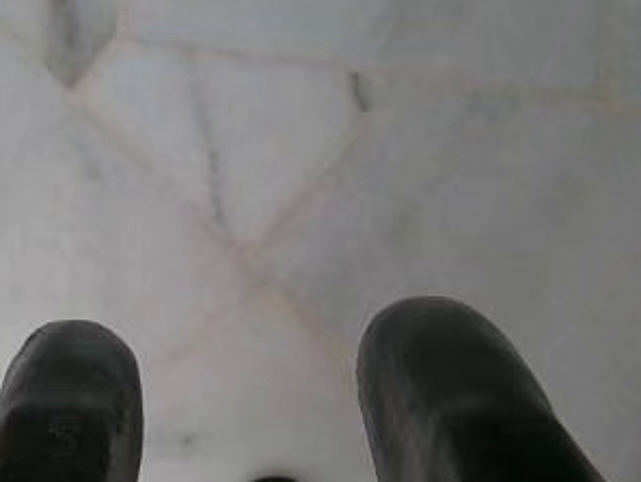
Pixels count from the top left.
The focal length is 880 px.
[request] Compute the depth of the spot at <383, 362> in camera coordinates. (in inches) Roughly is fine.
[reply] 4 inches.
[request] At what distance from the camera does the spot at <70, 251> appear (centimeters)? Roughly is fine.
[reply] 66 centimeters.
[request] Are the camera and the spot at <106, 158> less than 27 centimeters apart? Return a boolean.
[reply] False
